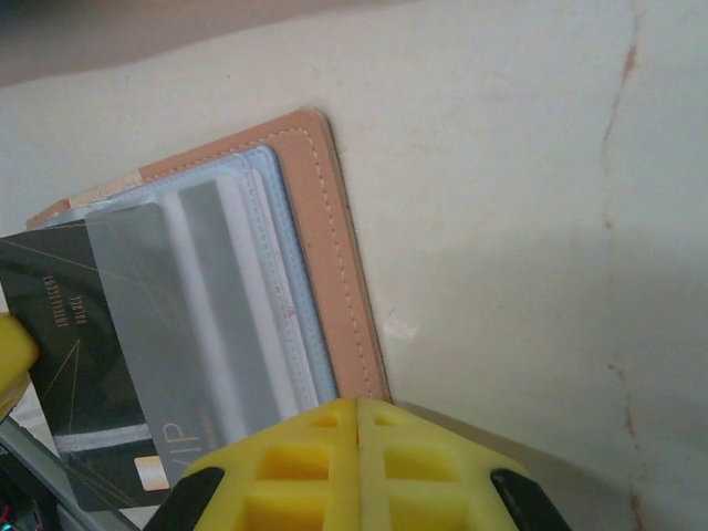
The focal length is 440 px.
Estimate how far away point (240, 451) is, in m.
0.068
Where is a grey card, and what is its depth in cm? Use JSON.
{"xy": [165, 321], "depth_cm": 11.3}
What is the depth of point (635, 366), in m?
0.069
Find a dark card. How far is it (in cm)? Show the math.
Pixel: (61, 332)
Endpoints: (35, 231), (122, 508)
Span in pixels = sqrt((122 - 35)^2 + (508 - 231)^2) = 290 px
Physical span: about 8.6 cm
Depth = focal length * physical span / span in pixels = 440 * 8.6 / 290 = 13.0 cm
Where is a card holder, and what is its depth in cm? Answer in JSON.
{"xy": [345, 299], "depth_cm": 9.4}
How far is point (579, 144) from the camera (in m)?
0.066
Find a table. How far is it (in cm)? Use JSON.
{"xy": [498, 166], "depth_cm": 7.4}
